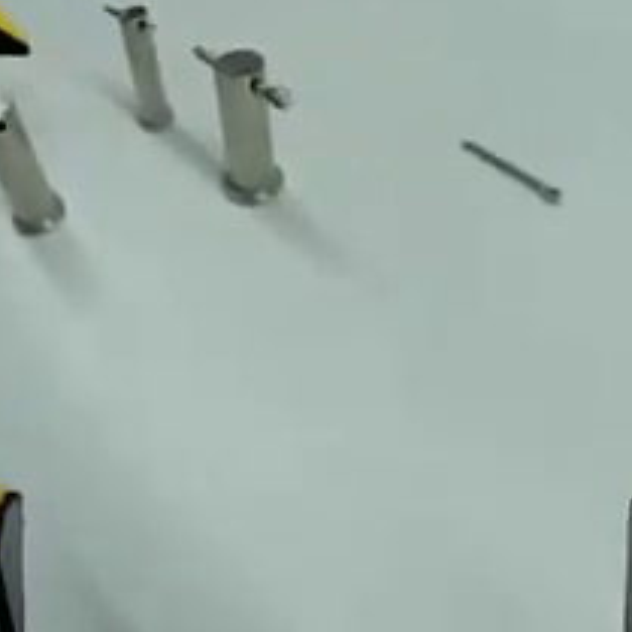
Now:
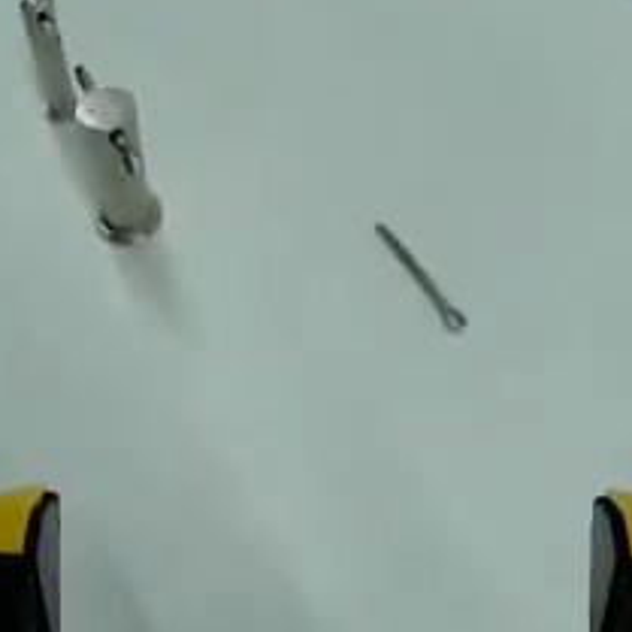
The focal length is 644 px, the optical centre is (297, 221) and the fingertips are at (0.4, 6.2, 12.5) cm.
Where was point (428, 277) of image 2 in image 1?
[520, 170]
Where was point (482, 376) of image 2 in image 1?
[589, 232]
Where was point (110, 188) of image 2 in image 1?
[238, 154]
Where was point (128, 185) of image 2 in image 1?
[258, 144]
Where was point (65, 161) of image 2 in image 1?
[176, 155]
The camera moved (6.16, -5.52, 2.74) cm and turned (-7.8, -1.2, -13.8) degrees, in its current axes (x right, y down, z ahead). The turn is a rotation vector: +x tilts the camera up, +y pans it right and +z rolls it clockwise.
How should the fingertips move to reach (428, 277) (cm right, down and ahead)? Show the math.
Match in image 1: (520, 170)
Lens distortion: small
Without the rotation = (520, 170) rotated by (7.8, 1.2, 13.8) degrees = (555, 139)
Disparity in y = 139 - 277 = -138 px
Pixels from centre = 139 - 221 = -82 px
Depth = (focal length · move down - pixels from centre · move ahead) / disparity = (644 · (-5.52) - (-82) · 2.74) / (-138) = (-3554.88 - (-224.68)) / (-138) = -3330.2 / (-138) = 24.1 cm
Right of the camera = (x - centre x) · depth / focal length = (428 - 297) · 24.1 / 644 = 4.9 cm
Down from the camera = (y - centre y) · depth / focal length = (277 - 221) · 24.1 / 644 = 2.1 cm
Offset = (right, down, depth) - fingertips = (4.9, 2.1, 24.1) - (0.4, 6.2, 12.5) = (4.5, -4.1, 11.6) cm
Between the fingers? no
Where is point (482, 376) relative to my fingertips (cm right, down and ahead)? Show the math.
Match in image 1: (589, 232)
Lens distortion: large, but it mostly cancels out here
Without the rotation = (589, 232) rotated by (7.8, 1.2, 13.8) degrees = (605, 216)
Disparity in y = 216 - 376 = -160 px
Pixels from centre = 216 - 221 = -5 px
Depth = (focal length · move down - pixels from centre · move ahead) / disparity = (644 · (-5.52) - (-5) · 2.74) / (-160) = (-3554.88 - (-13.7)) / (-160) = -3541.18 / (-160) = 22.1 cm
Right of the camera ≈ 6.7 cm
Down from the camera ≈ 5.6 cm
Offset = (right, down, depth) - fingertips = (6.7, 5.6, 22.1) - (0.4, 6.2, 12.5) = (6.3, -0.6, 9.6) cm
Between the fingers? no
